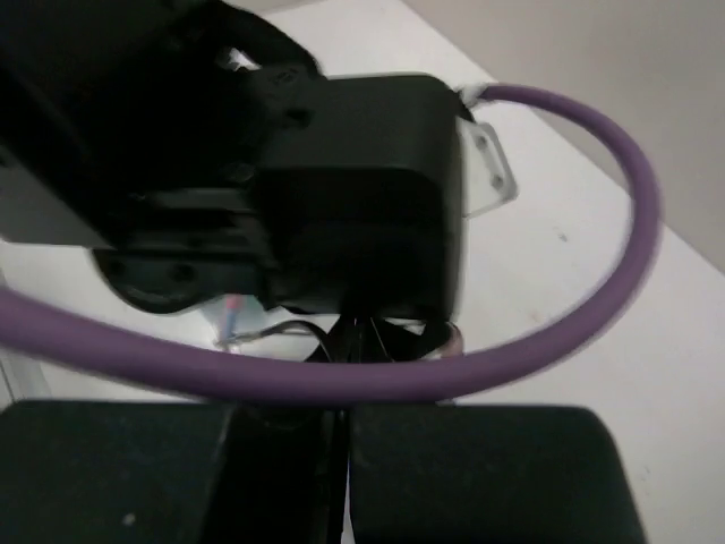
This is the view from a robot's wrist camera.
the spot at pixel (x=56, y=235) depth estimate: 0.103 meters
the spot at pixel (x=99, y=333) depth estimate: 0.062 meters
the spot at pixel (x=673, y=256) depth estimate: 0.558 meters
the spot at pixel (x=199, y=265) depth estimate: 0.129 meters
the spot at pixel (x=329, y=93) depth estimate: 0.113 meters
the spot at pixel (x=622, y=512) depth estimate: 0.029 meters
